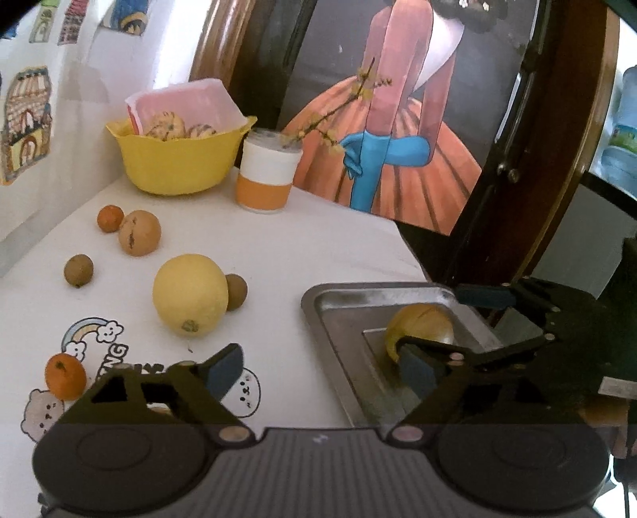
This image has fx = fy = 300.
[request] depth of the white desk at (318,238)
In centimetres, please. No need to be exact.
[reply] 38 centimetres
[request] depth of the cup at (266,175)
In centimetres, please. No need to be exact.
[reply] 36 centimetres
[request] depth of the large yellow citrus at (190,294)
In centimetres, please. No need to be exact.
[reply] 17 centimetres
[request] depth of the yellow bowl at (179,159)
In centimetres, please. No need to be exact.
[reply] 30 centimetres
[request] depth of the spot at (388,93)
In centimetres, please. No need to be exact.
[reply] 61 centimetres
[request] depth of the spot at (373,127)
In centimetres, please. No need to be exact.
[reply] 66 centimetres
